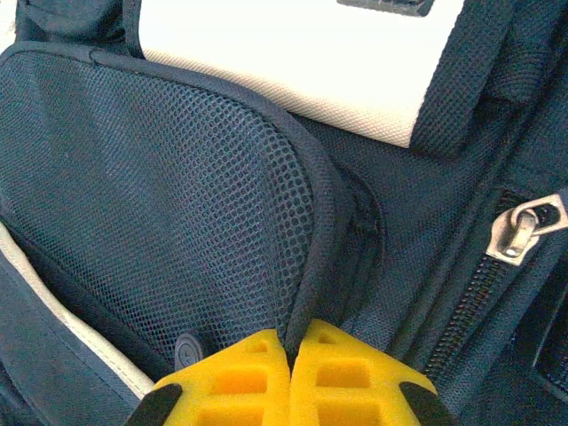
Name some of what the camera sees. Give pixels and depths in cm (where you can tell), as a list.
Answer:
- mesh pocket (160,204)
- metal zipper slider (519,229): 9.3 cm

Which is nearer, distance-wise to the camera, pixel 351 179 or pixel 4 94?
pixel 351 179

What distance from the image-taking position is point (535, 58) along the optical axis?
0.277ft

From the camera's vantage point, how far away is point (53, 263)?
0.152 meters

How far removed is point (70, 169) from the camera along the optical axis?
0.140 meters

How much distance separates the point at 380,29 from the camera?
8.8 centimetres

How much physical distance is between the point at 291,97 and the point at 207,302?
0.067 metres

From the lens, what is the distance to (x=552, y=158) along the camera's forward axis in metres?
0.089

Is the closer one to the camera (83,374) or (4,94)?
(83,374)

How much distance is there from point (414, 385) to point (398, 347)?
4.9 centimetres

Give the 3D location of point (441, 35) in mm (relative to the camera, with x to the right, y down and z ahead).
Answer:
(38, -43, 83)

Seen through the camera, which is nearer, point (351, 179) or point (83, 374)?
point (351, 179)

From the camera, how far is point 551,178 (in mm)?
89

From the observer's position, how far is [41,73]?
0.141m

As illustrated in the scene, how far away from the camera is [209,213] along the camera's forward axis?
10.3 cm

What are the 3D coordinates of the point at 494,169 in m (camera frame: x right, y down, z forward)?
(0.057, -0.012, 0.094)

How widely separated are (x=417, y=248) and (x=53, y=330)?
0.143 m

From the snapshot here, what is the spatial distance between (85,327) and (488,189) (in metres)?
0.147
